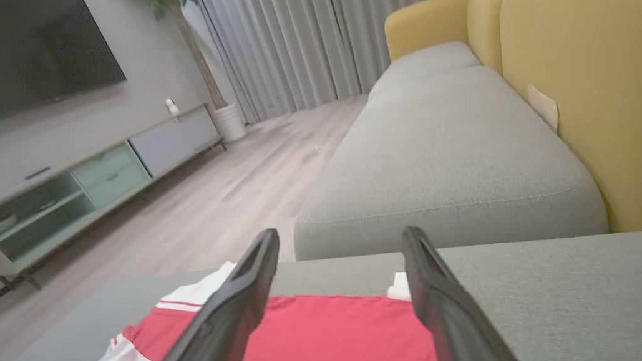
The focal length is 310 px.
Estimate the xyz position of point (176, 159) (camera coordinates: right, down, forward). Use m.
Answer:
(-1.206, -0.172, 2.665)

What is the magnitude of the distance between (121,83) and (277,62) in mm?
1734

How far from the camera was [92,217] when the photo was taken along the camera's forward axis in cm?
198.8

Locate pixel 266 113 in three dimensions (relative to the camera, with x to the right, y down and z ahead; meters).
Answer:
(-0.709, -0.871, 4.210)

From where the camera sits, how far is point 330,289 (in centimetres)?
36.2

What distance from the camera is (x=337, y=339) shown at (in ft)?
0.922

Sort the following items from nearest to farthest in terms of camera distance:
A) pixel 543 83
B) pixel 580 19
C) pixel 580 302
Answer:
pixel 580 302, pixel 580 19, pixel 543 83

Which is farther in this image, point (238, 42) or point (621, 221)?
point (238, 42)

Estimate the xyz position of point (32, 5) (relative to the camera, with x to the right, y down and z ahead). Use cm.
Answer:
(-194.4, -118.2, 217.1)

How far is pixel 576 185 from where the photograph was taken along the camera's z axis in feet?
1.516

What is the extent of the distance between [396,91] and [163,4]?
2.827m

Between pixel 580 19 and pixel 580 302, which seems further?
pixel 580 19

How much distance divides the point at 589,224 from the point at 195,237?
1563 millimetres

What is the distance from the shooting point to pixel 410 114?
3.109 ft

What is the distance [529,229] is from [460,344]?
1.649ft

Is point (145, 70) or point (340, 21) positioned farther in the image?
point (340, 21)

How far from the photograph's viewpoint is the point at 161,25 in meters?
3.230

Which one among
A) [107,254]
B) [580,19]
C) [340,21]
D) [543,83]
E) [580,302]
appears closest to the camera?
[580,302]

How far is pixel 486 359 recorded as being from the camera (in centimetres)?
5.7

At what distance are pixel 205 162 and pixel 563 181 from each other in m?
3.022

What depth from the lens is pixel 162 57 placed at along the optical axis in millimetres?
3165

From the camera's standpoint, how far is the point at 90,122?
96.06 inches

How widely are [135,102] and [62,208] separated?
1248 millimetres
